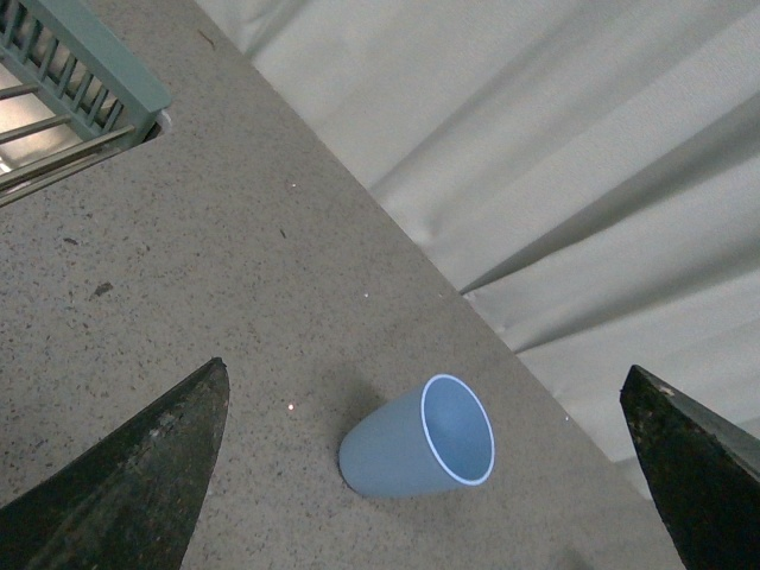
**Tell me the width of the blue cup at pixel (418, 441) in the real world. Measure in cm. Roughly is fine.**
About 7 centimeters.

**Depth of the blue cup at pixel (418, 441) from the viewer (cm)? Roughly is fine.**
About 31 centimeters.

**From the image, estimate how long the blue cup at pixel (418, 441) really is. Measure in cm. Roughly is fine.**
About 12 centimeters.

